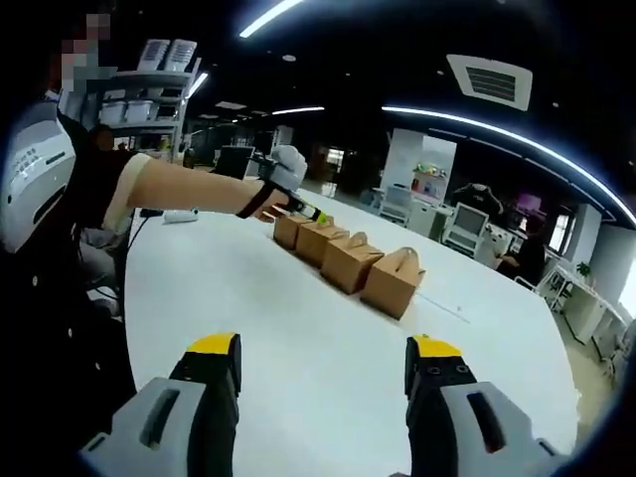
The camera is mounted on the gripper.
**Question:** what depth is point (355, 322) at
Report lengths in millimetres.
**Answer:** 351 mm

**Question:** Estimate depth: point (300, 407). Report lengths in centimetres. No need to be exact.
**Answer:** 19 cm

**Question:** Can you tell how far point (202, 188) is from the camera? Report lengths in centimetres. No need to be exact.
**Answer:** 30 cm

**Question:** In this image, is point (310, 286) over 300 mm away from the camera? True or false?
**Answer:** True

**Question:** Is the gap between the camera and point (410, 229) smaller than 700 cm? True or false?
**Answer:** True

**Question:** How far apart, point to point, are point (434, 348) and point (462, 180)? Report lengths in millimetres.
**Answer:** 5180 mm

